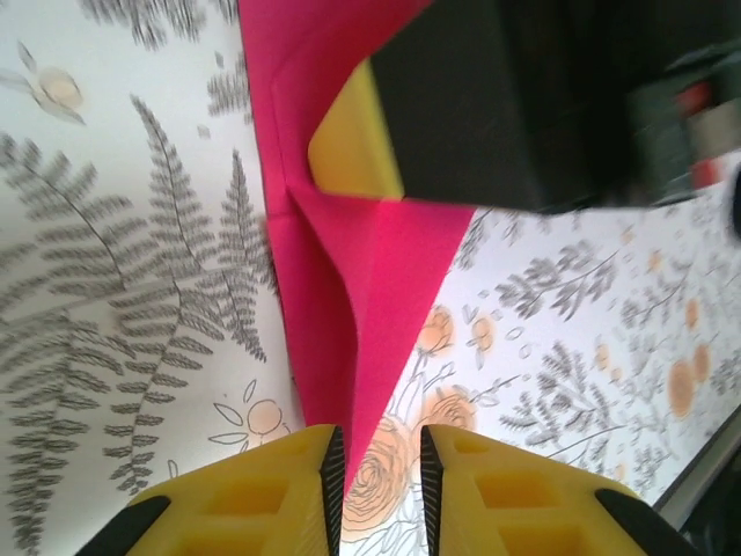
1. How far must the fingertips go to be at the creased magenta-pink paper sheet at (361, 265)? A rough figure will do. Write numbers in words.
seven centimetres
